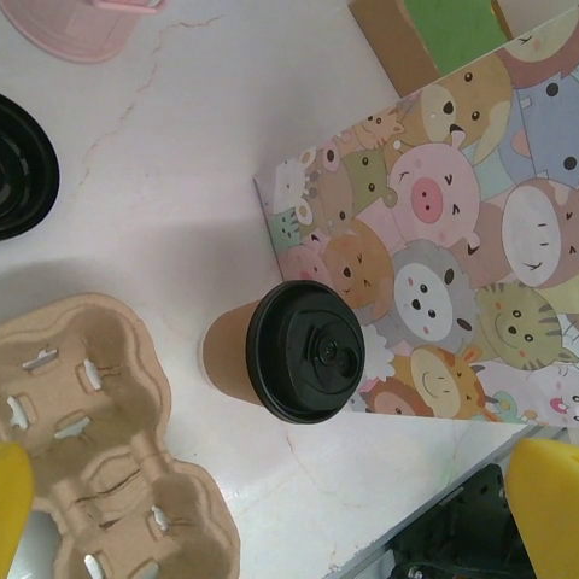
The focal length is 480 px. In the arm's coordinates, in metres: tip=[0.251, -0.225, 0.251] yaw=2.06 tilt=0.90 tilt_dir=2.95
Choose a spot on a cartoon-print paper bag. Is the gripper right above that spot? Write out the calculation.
Cartoon-print paper bag: at (472, 217)
Going straight down, the gripper lands at: (24, 417)
Error right in the image ≈ 0.187 m
Error up in the image ≈ 0.107 m
Image right, in the arm's axes = (cos(yaw), sin(yaw)) = (cos(2.06), sin(2.06)) = (-0.470, 0.883)
Image up, in the arm's axes = (-sin(yaw), cos(yaw)) = (-0.883, -0.470)
Move = error right × image right + error up × image up = 0.187 × (-0.470, 0.883) + 0.107 × (-0.883, -0.470) = (-0.182, 0.115) m
New position = tip + move = (0.251, -0.225) + (-0.182, 0.115) = (0.069, -0.110) m
Distance to move = √((-0.182)² + 0.115²) = 0.215 m
Lined up (within 0.02 m)? 0.215 ≥ 0.02, so no
